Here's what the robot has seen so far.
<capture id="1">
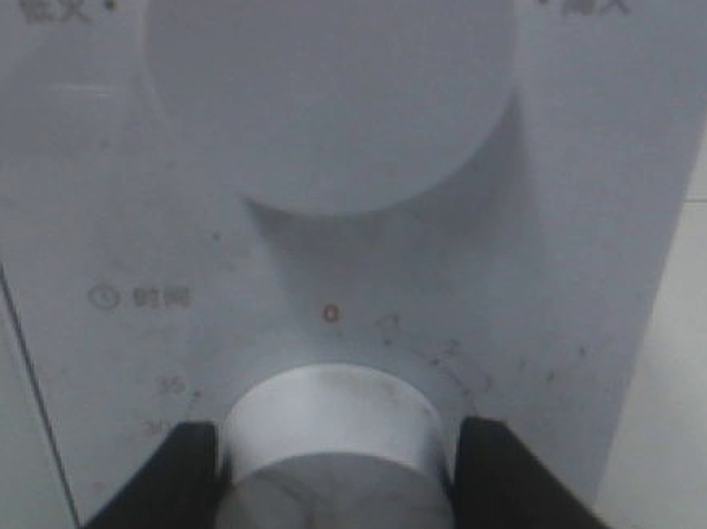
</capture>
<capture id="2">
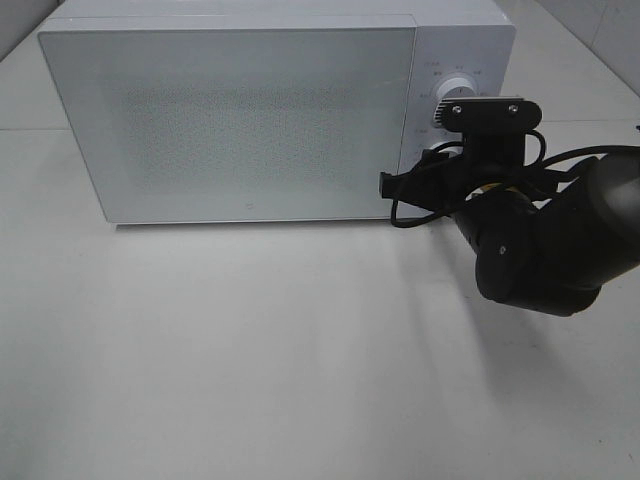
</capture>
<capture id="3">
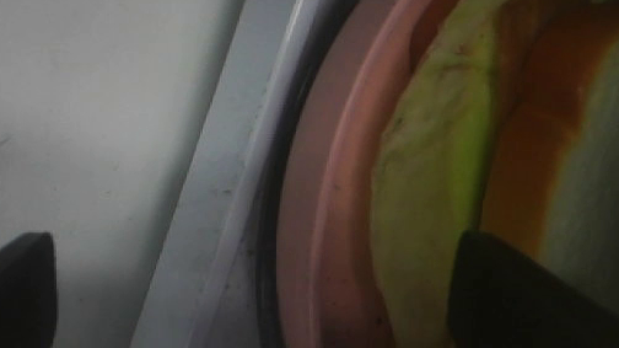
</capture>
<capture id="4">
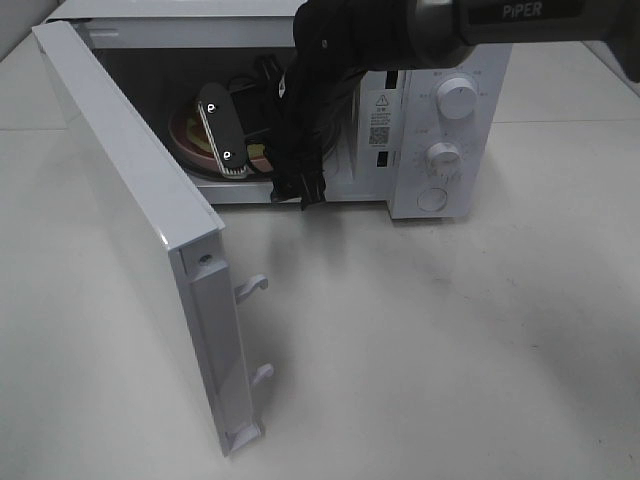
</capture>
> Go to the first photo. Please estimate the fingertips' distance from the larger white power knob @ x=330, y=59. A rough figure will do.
The gap is 0.06 m.
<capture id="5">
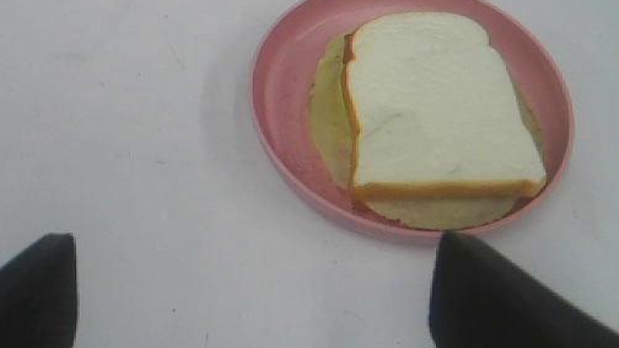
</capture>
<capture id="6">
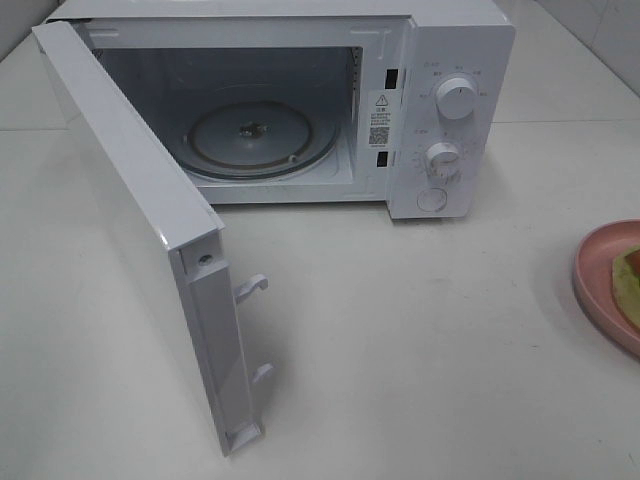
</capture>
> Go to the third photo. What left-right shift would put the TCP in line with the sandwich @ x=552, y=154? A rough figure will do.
Looks like 0.09 m to the right.
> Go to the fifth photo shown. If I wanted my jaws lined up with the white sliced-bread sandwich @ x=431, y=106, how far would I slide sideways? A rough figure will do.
Should be 0.11 m to the right.
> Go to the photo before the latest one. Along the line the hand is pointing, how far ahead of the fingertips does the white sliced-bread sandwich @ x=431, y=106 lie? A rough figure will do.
Estimated 0.24 m.
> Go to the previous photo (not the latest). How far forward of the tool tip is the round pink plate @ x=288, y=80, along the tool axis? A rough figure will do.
Around 0.31 m forward.
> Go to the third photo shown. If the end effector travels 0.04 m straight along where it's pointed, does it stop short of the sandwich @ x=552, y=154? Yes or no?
yes
